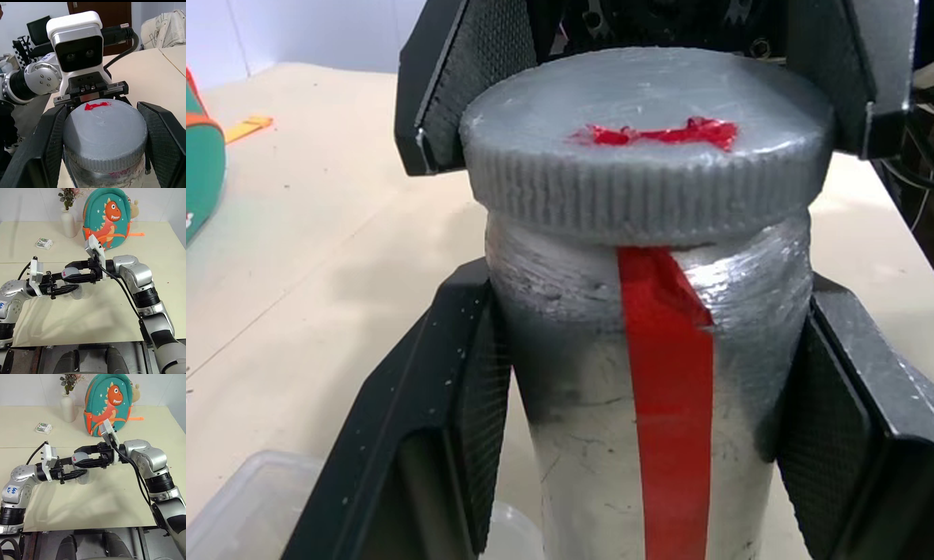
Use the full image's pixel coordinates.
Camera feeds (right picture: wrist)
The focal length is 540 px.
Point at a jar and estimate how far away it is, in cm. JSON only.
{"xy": [648, 452], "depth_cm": 7.2}
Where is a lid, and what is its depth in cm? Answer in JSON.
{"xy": [648, 160], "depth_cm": 5.6}
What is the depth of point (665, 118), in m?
0.064
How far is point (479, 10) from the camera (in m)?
0.088
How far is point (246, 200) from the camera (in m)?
0.435
